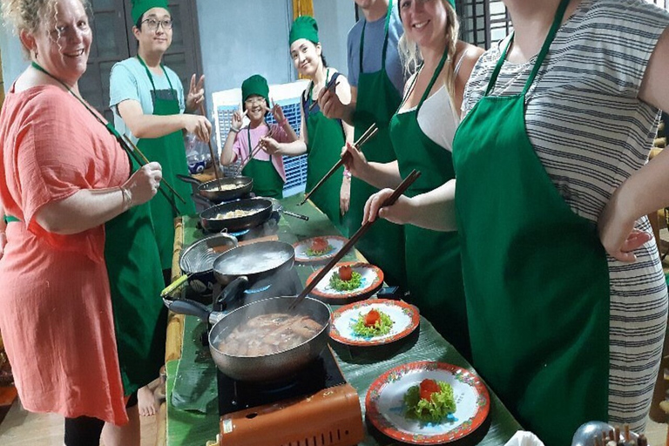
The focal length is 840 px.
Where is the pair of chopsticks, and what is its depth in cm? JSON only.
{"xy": [354, 239], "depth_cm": 183.0}
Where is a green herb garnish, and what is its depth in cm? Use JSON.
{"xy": [430, 404], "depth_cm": 163.6}
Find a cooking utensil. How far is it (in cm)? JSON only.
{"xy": [262, 361], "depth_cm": 156.1}
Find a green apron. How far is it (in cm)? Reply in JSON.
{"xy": [424, 242], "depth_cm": 236.2}
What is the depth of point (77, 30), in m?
2.268
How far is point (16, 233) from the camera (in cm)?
229.1
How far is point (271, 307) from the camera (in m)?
1.821
